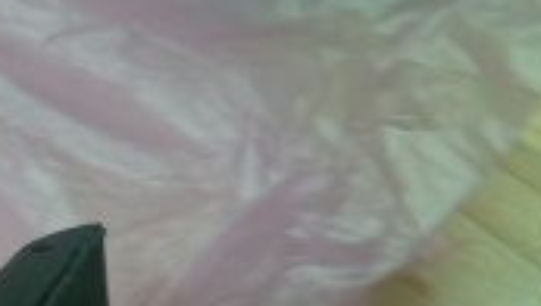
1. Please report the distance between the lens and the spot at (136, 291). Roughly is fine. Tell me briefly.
The camera is 12 cm from the spot at (136, 291).
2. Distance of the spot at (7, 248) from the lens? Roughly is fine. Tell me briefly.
Estimated at 11 cm.
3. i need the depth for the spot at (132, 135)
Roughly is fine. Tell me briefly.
It's about 13 cm away.
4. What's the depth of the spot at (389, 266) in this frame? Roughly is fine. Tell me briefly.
Maybe 12 cm.
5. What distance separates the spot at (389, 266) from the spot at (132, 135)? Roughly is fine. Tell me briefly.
About 5 cm, straight-line.
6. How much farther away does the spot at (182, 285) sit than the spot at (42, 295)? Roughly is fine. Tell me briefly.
The gap is 4 cm.
